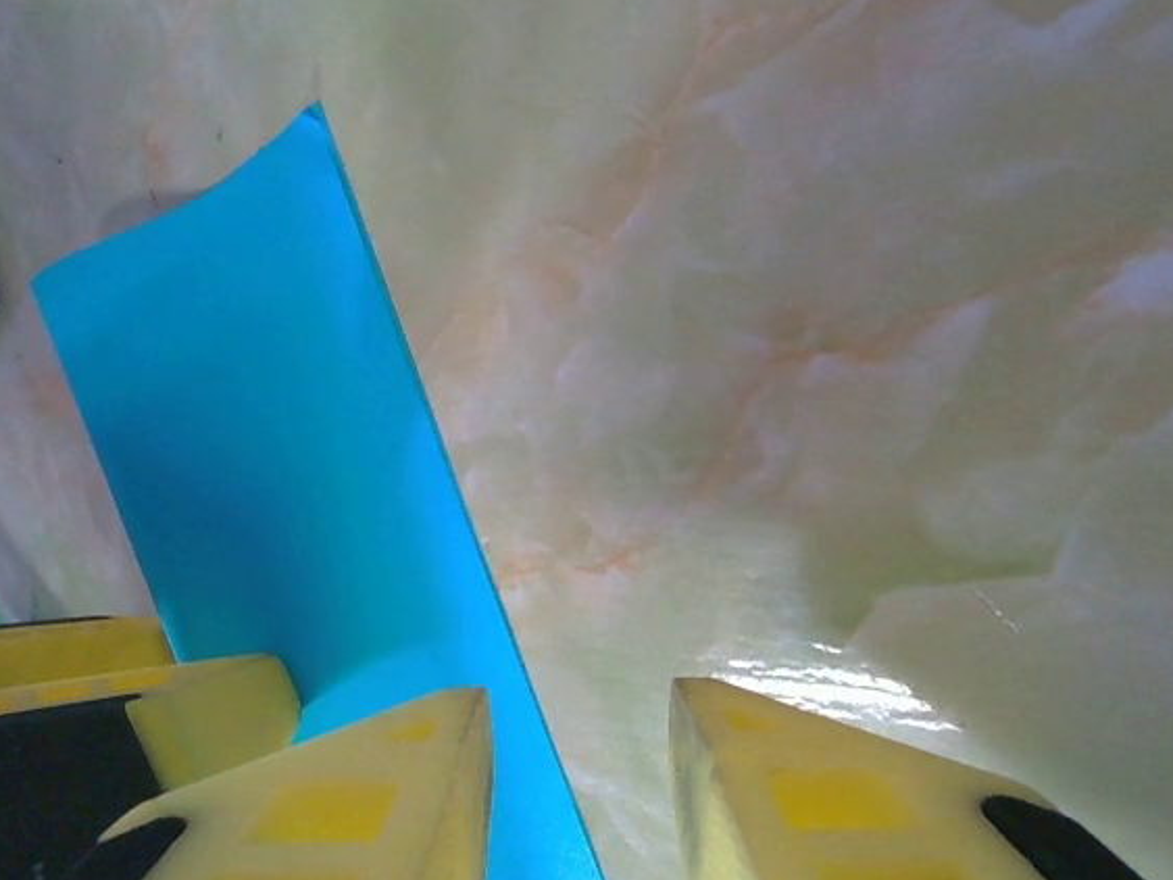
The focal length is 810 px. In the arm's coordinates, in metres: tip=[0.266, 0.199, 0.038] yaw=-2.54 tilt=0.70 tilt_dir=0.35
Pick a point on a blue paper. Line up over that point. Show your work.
Blue paper: at (232, 343)
Going straight down, the gripper lands at: (698, 623)
Gap right in the picture: about -0.099 m
Gap up in the picture: about 0.030 m
Picture right, in the arm's axes = (cos(yaw), sin(yaw)) = (cos(-2.54), sin(-2.54)) = (-0.824, -0.566)
Picture up, in the arm's axes = (-sin(yaw), cos(yaw)) = (0.566, -0.824)
Move = gap right * picture right + gap up * picture up = -0.099 * (-0.824, -0.566) + 0.030 * (0.566, -0.824) = (0.099, 0.031) m
Target = tip + move = (0.266, 0.199) + (0.099, 0.031) = (0.365, 0.230) m
Distance to move = sqrt(0.099^2 + 0.031^2) = 0.104 m
Already lined up (within 0.02 m)? 0.104 >= 0.02, so no
